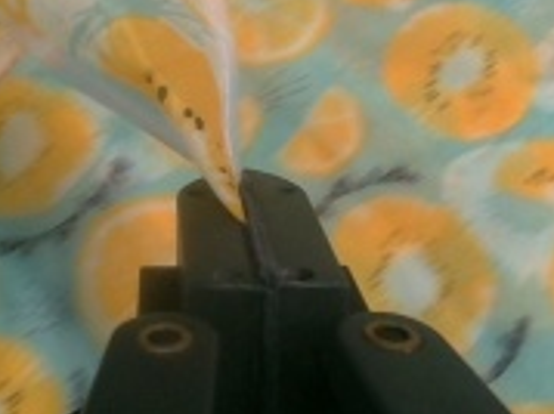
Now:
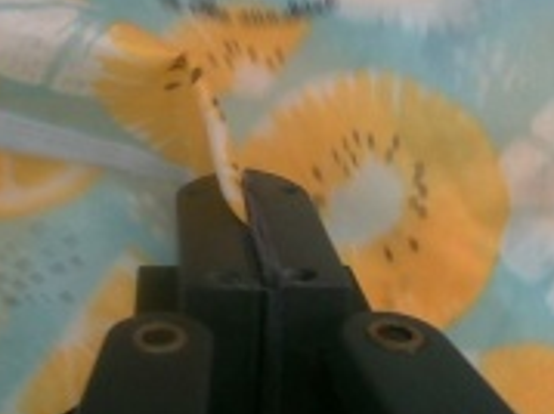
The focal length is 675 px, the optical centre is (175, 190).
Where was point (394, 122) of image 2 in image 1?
[478, 27]
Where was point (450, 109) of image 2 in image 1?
[506, 24]
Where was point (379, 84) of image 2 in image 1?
[467, 10]
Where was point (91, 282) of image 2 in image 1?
[314, 101]
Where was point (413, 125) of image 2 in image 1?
[486, 31]
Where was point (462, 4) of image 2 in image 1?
out of view
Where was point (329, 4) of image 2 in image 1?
out of view
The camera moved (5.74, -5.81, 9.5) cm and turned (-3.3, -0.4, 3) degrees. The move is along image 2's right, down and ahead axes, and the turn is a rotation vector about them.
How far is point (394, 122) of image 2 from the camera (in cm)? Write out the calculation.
In image 1: (478, 27)
Lens distortion: small
With the camera's turn undone = (478, 27) rotated by (3.3, 0.4, -3) degrees = (479, -32)
Parallax in y = -32 - 122 = -154 px
Pixels from centre = -32 - 190 = -222 px
Depth = (focal length * move down - pixels from centre * move ahead) / parallax = (675 * (-5.81) - (-222) * 9.5) / (-154) = (-3921.75 - (-2109)) / (-154) = -1812.75 / (-154) = 11.8 cm
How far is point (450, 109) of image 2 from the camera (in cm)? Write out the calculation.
In image 1: (506, 24)
Lens distortion: small
With the camera's turn undone = (506, 24) rotated by (3.3, 0.4, -3) degrees = (507, -36)
Parallax in y = -36 - 109 = -145 px
Pixels from centre = -36 - 190 = -226 px
Depth = (focal length * move down - pixels from centre * move ahead) / parallax = (675 * (-5.81) - (-226) * 9.5) / (-145) = (-3921.75 - (-2147)) / (-145) = -1774.75 / (-145) = 12.2 cm
